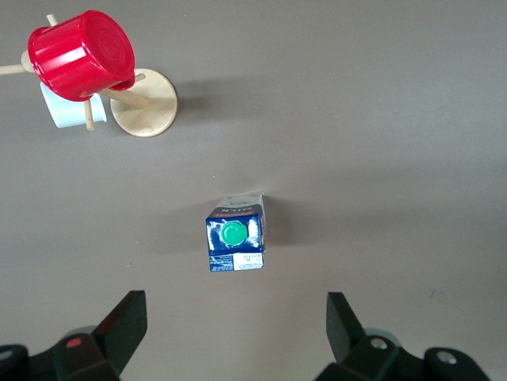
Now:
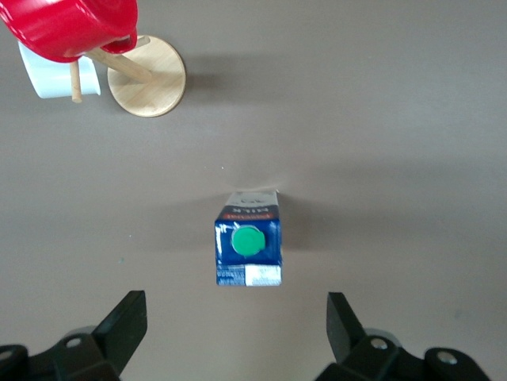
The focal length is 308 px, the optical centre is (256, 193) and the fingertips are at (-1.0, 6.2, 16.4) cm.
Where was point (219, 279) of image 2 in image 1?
[211, 267]
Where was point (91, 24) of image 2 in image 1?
[100, 73]
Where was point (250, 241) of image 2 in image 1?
[235, 233]
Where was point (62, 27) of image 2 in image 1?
[79, 76]
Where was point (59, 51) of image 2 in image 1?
[76, 93]
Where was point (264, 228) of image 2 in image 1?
[246, 222]
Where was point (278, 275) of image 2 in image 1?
[260, 260]
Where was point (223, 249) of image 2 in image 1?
[214, 242]
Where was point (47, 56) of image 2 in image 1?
[67, 97]
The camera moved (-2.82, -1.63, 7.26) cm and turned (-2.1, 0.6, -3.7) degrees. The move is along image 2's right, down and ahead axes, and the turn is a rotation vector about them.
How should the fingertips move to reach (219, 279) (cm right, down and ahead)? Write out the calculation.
In image 1: (211, 267)
Lens distortion: small
Without the rotation = (211, 267) rotated by (2.1, -0.6, 3.7) degrees = (204, 252)
Disparity in y = 252 - 279 = -27 px
Pixels from centre = 252 - 193 = 59 px
Depth = (focal length * move down - pixels from centre * move ahead) / disparity = (308 * (-1.63) - 59 * 7.26) / (-27) = (-502.04 - 428.34) / (-27) = -930.38 / (-27) = 34.5 cm
Right of the camera = (x - centre x) * depth / focal length = (219 - 256) * 34.5 / 308 = -4.1 cm
Down from the camera = (y - centre y) * depth / focal length = (279 - 193) * 34.5 / 308 = 9.6 cm
Offset = (right, down, depth) - fingertips = (-4.1, 9.6, 34.5) - (-1.0, 6.2, 16.4) = (-3.1, 3.4, 18.1) cm
Between the fingers? no
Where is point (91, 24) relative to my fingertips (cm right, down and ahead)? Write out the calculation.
In image 1: (100, 73)
Lens distortion: small
Without the rotation = (100, 73) rotated by (2.1, -0.6, 3.7) degrees = (102, 49)
Disparity in y = 49 - 24 = 25 px
Pixels from centre = 49 - 193 = -144 px
Depth = (focal length * move down - pixels from centre * move ahead) / disparity = (308 * (-1.63) - (-144) * 7.26) / 25 = (-502.04 - (-1045.44)) / 25 = 543.4 / 25 = 21.7 cm
Right of the camera ≈ -11.7 cm
Down from the camera ≈ -12.1 cm
Offset = (right, down, depth) - fingertips = (-11.7, -12.1, 21.7) - (-1.0, 6.2, 16.4) = (-10.7, -18.3, 5.3) cm
Between the fingers? no
